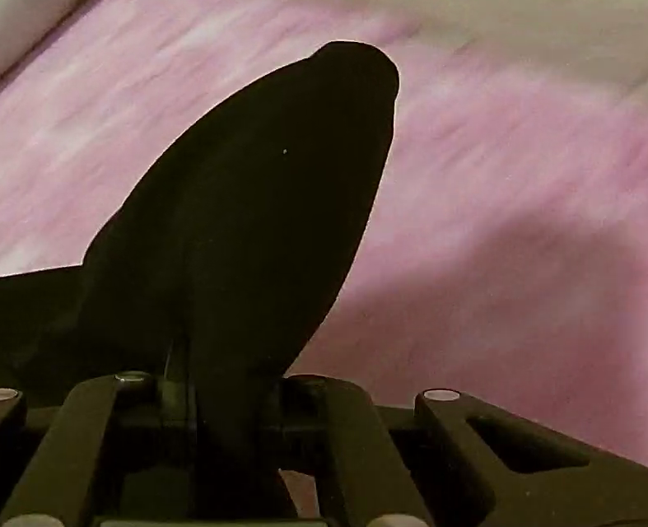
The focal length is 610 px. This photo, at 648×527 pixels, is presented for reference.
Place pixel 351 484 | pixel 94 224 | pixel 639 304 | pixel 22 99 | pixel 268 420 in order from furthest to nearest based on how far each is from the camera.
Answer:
pixel 22 99 > pixel 94 224 > pixel 639 304 > pixel 268 420 > pixel 351 484

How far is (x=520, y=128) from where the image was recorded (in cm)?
30.3

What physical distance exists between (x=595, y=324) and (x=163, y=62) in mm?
434

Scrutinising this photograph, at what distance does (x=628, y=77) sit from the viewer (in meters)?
0.284

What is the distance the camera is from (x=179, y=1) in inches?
22.73

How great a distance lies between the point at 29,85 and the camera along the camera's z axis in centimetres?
64.3

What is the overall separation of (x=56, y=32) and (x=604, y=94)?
68.2 centimetres

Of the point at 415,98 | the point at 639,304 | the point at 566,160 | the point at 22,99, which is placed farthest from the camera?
the point at 22,99

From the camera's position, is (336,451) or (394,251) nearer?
(336,451)

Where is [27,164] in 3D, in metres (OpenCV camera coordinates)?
(-0.284, -0.094, 0.536)

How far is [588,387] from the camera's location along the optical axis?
224 mm

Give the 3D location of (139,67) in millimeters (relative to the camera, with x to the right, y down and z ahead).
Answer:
(-170, -183, 534)

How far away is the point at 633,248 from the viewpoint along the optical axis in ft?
0.797

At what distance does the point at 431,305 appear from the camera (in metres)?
0.276

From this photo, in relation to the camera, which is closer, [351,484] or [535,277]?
[351,484]

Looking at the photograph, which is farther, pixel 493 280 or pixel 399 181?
pixel 399 181

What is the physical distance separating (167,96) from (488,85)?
0.899 feet

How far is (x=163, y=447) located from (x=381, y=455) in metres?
0.036

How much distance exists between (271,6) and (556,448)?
1.561 ft

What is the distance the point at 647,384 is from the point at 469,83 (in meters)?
0.198

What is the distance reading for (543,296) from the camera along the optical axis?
253 millimetres

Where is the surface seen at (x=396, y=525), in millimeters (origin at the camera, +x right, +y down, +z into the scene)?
(9, 28, 61)

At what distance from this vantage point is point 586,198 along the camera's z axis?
0.873 ft
